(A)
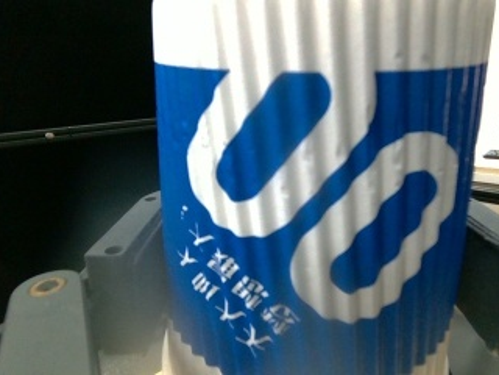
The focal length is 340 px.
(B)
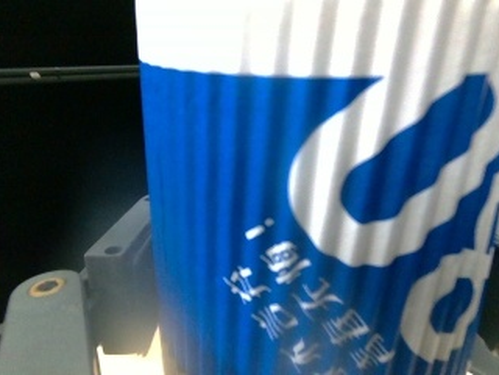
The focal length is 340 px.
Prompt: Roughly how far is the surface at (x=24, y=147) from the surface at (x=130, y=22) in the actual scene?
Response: Approx. 51.4 centimeters.

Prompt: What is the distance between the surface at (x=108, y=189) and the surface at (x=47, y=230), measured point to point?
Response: Approx. 22.5 centimeters.

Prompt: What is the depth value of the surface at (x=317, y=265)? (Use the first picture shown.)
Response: Approx. 5.5 centimeters.

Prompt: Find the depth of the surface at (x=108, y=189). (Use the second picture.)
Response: Approx. 123.3 centimeters.

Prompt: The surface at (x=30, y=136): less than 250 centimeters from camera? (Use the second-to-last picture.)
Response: Yes.

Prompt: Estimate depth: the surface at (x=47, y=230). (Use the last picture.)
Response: Approx. 115.2 centimeters.

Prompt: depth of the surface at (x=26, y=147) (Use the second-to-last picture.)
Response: Approx. 107.5 centimeters.

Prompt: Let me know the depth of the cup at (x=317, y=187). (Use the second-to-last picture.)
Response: Approx. 5.2 centimeters.

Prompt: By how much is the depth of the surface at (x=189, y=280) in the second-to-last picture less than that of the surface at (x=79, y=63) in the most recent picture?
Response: 102.1 centimeters.

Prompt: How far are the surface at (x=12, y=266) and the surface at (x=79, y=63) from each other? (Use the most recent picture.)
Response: Approx. 67.4 centimeters.

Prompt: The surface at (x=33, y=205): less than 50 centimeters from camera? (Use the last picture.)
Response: No.

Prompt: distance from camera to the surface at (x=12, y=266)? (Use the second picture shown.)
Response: Approx. 111.6 centimeters.

